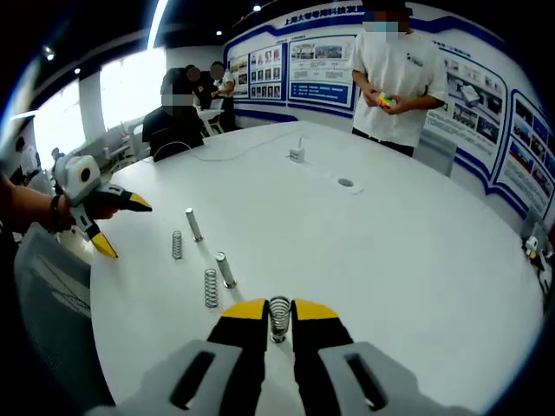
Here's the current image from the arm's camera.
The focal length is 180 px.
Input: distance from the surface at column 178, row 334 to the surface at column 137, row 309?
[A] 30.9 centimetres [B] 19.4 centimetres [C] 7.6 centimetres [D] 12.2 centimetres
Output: C
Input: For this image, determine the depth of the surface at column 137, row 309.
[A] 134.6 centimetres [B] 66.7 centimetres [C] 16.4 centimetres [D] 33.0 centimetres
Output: C
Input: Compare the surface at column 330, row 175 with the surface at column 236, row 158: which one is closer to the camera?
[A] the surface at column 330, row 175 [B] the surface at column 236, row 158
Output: A
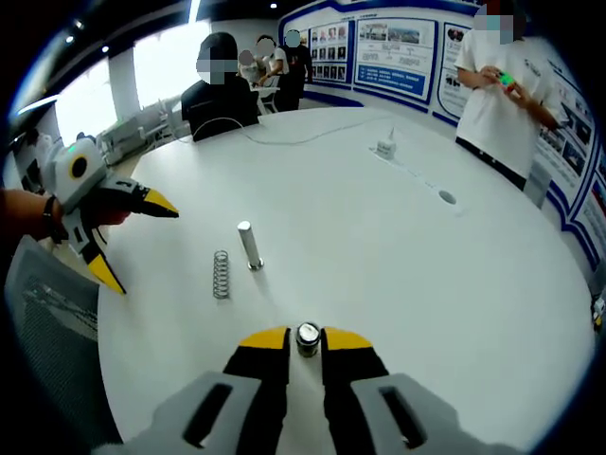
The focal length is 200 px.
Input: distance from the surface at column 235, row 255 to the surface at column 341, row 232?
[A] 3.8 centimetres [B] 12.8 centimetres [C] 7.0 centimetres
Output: B
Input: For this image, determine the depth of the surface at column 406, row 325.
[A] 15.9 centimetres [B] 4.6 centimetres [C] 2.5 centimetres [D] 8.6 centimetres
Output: A
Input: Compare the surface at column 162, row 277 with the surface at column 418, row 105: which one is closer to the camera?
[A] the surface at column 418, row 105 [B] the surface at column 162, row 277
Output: B
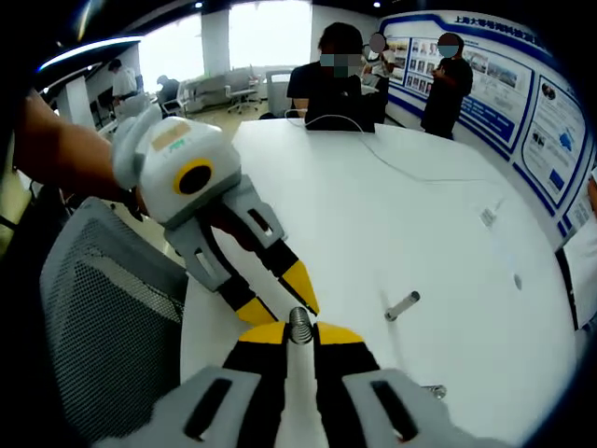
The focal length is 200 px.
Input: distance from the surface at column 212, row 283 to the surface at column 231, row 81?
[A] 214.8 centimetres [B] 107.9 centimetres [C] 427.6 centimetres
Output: C
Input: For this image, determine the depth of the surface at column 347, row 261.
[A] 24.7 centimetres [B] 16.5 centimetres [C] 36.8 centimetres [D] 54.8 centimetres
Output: A
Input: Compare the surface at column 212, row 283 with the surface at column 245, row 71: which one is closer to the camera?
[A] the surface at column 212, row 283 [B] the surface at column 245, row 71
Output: A
